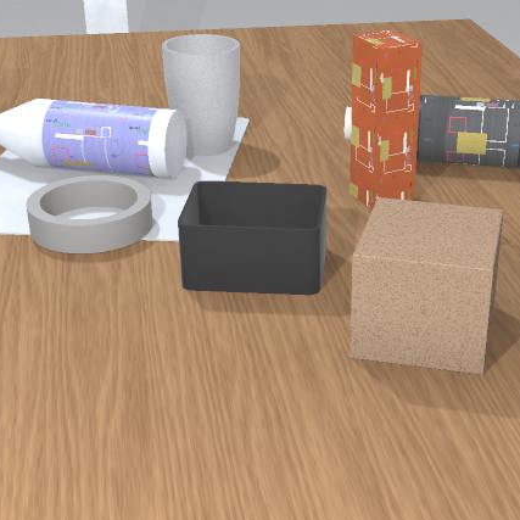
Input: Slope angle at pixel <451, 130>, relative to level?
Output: Approximately 72 deg.
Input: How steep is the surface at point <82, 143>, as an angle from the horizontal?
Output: Approximately 80 deg.
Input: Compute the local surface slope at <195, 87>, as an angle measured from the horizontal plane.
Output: Approximately 87 deg.
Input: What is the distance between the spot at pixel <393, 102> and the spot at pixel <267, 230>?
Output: Approximately 17.7 cm.
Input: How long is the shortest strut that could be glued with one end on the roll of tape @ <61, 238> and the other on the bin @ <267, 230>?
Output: Approximately 4.4 cm.
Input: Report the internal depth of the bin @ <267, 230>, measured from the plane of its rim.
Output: Approximately 4.9 cm.
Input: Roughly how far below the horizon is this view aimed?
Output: Approximately 27 deg.
